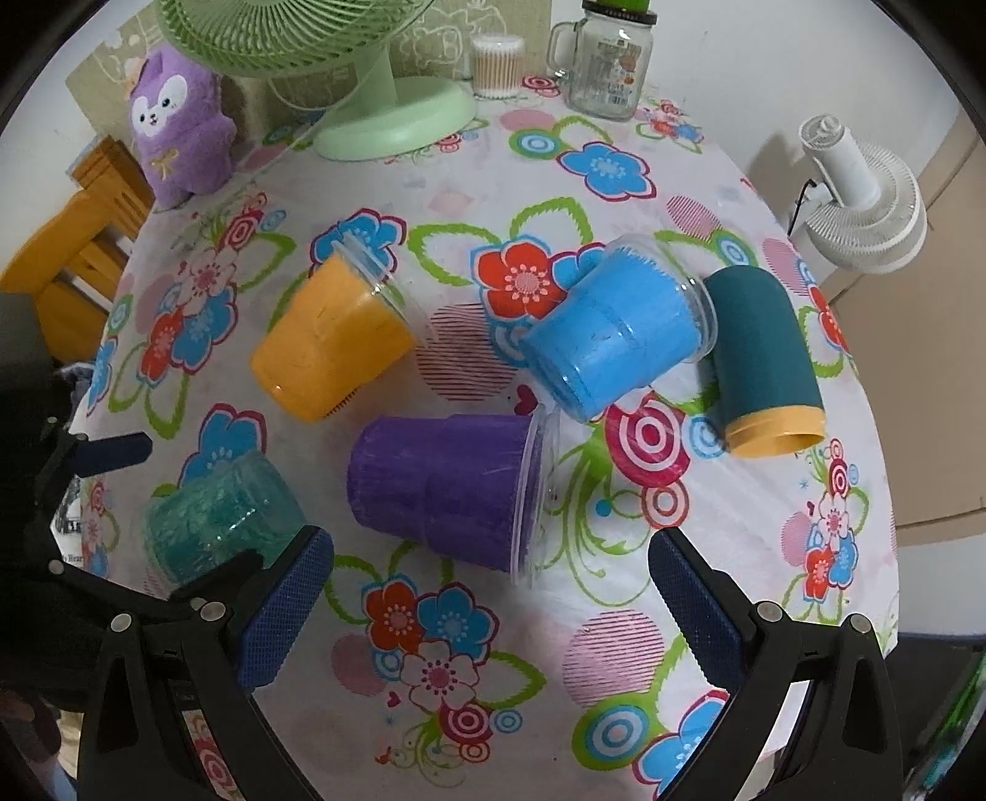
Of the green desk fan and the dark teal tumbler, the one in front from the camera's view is the dark teal tumbler.
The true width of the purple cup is five centimetres.
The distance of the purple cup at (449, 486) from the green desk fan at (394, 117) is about thirty-six centimetres.
